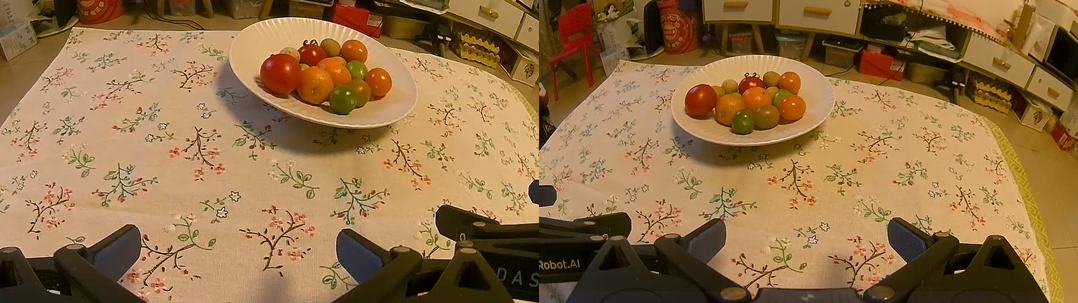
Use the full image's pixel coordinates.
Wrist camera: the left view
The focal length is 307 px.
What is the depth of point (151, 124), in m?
0.290
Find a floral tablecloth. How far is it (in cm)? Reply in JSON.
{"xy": [165, 166], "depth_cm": 26.2}
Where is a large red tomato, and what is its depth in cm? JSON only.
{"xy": [280, 73], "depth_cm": 26.3}
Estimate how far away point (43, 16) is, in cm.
114.4
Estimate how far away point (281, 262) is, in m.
0.209
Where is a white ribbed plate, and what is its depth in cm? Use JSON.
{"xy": [391, 108], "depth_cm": 27.4}
